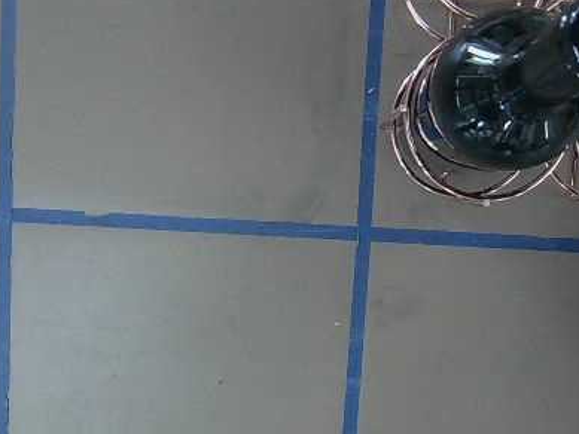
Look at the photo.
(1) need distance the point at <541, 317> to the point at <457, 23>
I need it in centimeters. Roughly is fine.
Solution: Straight line: 21 centimeters.
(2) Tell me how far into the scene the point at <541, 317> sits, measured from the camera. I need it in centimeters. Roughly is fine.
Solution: About 47 centimeters from the camera.
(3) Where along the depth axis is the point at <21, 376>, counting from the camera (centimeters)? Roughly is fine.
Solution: I'd say 48 centimeters.
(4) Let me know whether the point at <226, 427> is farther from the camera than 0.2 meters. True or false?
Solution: True
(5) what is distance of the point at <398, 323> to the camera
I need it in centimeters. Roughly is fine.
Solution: Depth: 47 centimeters.
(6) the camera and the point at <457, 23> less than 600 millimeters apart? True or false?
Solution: True
